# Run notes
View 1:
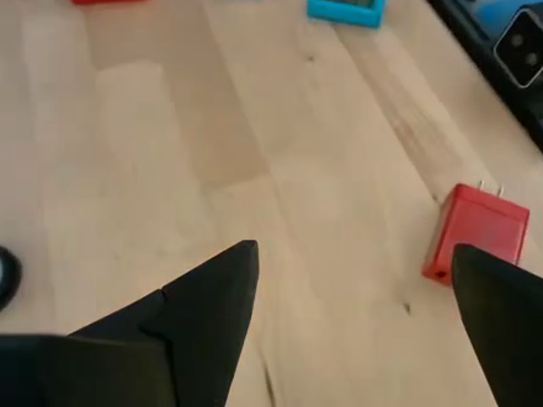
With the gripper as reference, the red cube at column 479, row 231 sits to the right.
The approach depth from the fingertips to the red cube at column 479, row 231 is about 0.107 metres.
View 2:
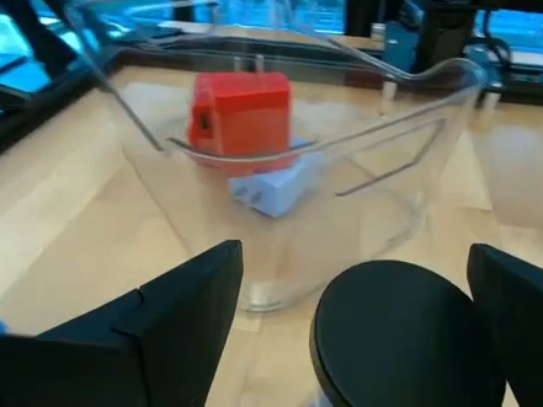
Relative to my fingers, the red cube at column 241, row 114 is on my left.
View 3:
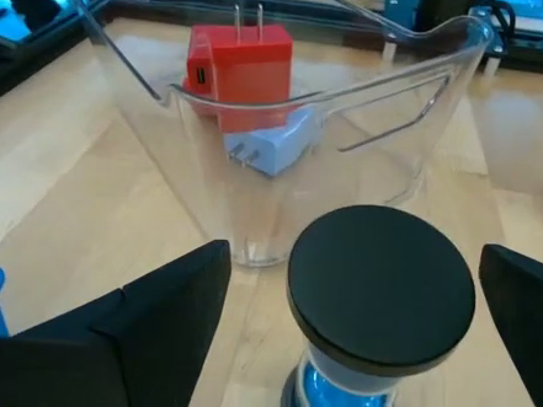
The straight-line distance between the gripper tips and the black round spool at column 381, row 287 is 0.018 metres.
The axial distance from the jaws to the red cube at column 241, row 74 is 0.140 metres.
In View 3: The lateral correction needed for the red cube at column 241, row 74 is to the left.
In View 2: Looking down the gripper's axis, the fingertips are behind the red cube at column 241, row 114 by 0.136 metres.
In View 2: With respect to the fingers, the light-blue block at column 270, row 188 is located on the left.
